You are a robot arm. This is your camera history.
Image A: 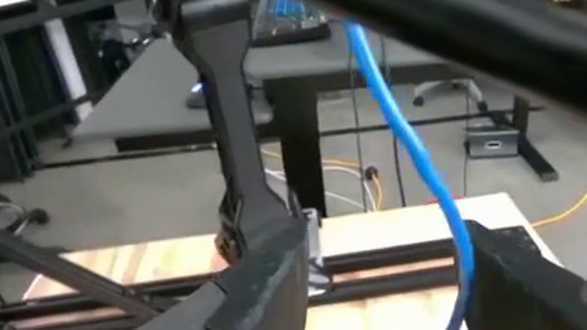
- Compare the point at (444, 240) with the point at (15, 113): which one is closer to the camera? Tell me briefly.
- The point at (444, 240) is nearer the lens.
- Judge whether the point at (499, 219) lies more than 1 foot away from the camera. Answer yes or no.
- Yes
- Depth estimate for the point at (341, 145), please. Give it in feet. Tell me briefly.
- Looks like 8.6 feet.
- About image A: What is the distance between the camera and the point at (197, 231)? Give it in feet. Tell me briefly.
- Approximately 6.9 feet.
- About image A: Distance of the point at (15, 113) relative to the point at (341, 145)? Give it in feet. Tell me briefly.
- They're about 5.5 feet apart.
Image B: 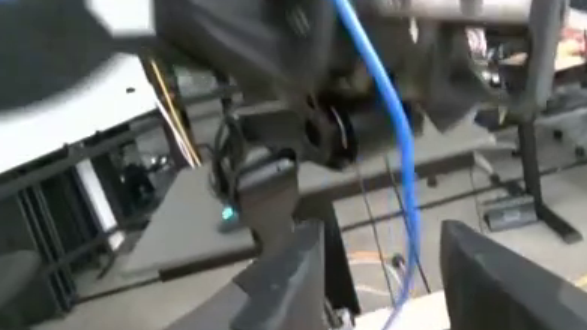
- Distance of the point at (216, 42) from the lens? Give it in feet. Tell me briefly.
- Somewhere near 0.4 feet.
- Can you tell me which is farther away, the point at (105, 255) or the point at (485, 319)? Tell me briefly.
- The point at (105, 255).
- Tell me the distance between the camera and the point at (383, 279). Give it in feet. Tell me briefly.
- 7.4 feet or so.
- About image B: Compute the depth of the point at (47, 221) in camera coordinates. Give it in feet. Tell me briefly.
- 8.9 feet or so.
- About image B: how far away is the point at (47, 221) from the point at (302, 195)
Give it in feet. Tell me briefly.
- 7.3 feet or so.
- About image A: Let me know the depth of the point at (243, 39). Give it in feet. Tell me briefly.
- Estimated at 1.6 feet.
